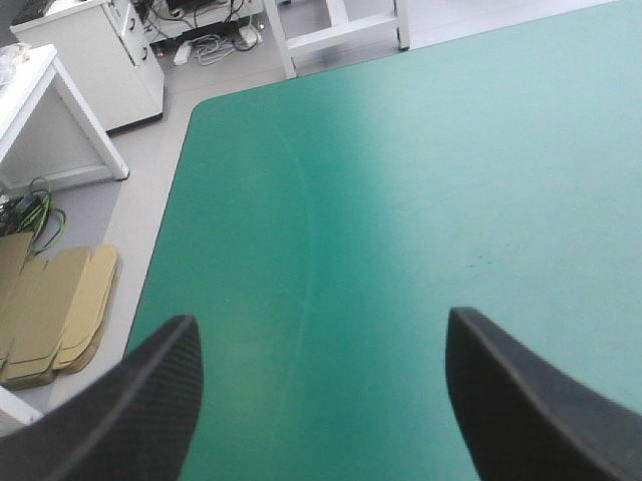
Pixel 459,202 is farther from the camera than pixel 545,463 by 43 centimetres.
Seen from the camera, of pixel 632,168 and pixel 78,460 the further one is pixel 632,168.
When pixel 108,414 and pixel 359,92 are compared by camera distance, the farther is pixel 359,92.
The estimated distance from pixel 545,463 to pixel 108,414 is 6 centimetres.
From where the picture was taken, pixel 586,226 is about 44 centimetres away.
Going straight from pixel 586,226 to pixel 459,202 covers 11 centimetres.
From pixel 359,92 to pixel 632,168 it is 35 centimetres.
